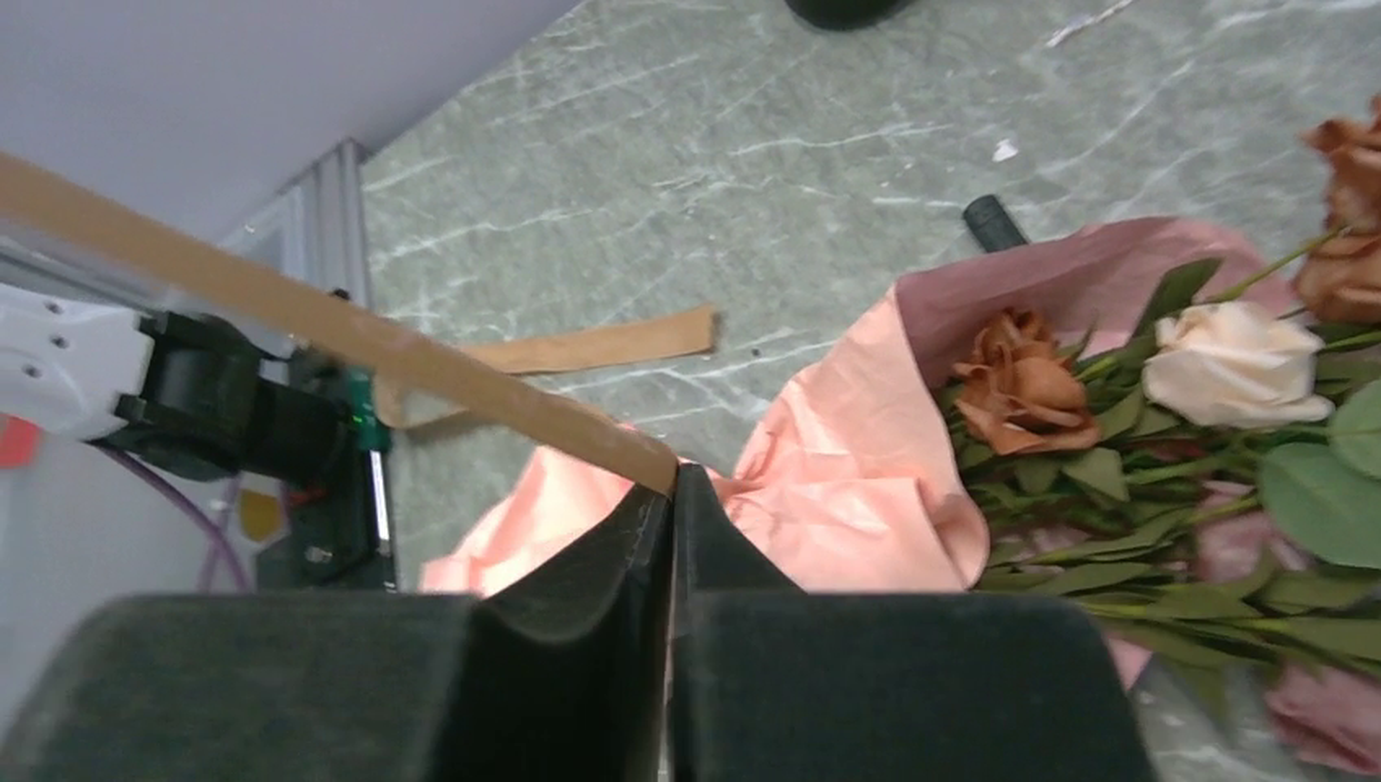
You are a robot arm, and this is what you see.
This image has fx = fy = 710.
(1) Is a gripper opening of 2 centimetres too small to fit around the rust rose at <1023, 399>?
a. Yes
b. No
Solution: a
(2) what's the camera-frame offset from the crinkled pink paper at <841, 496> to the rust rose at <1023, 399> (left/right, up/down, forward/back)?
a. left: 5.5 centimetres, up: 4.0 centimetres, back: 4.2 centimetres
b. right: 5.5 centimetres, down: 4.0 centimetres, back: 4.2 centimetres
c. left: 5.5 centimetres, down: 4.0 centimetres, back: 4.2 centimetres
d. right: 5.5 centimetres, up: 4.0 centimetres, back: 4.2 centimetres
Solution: d
